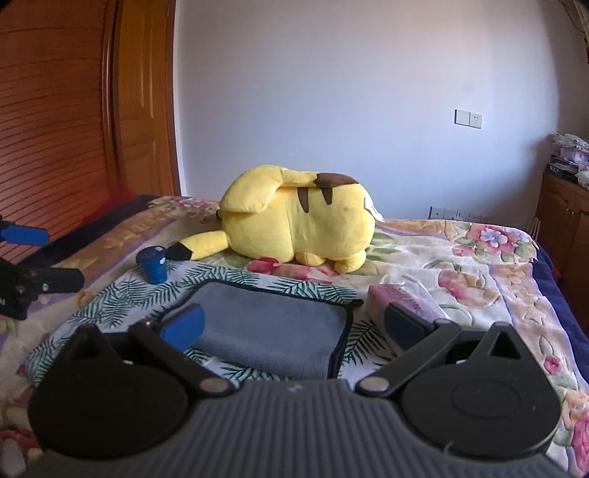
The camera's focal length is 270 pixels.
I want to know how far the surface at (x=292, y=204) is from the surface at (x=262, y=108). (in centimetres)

Somewhere around 119.2cm.

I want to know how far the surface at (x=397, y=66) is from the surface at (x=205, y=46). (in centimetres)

Somewhere around 126.4cm.

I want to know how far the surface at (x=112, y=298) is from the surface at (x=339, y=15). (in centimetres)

Somewhere around 170.6cm.

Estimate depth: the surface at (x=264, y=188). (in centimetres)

Maybe 62.3cm.

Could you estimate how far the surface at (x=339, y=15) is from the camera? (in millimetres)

Looks like 1156mm.

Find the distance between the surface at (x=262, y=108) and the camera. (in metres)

I'd estimate 1.551m.

